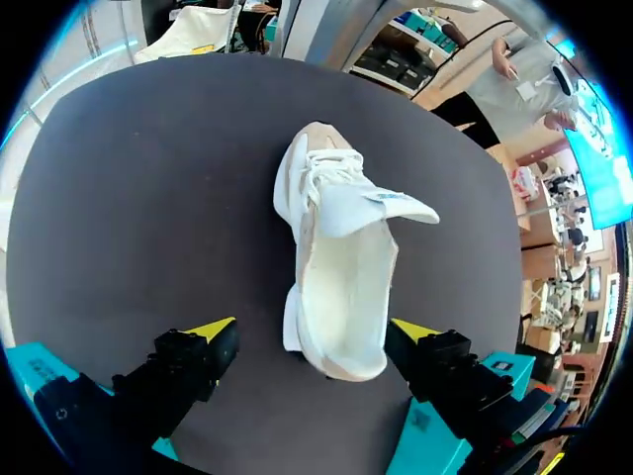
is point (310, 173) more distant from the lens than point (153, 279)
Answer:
No.
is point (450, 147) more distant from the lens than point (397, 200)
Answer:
Yes.
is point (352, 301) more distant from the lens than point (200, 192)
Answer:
No.
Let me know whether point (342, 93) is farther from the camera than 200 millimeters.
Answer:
Yes.
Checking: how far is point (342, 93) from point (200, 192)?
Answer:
315 millimeters.
